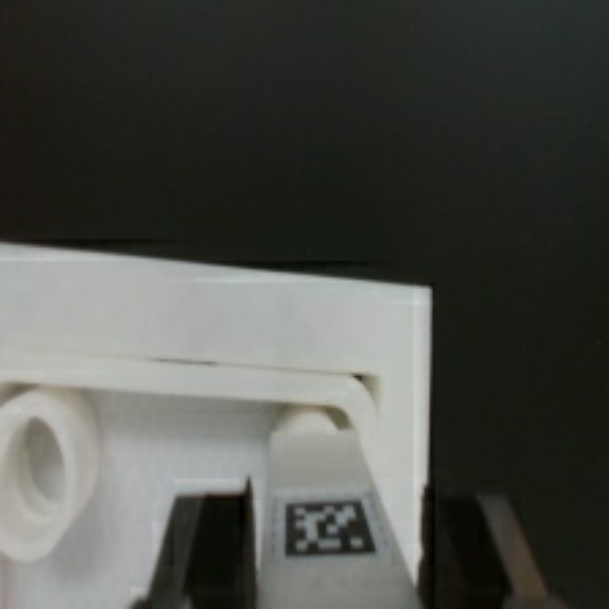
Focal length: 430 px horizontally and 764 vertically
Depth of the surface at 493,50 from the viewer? 7.9 inches.
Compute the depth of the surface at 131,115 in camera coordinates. 7.1 inches.
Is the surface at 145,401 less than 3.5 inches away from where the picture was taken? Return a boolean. False
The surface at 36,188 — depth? 6.9 inches.
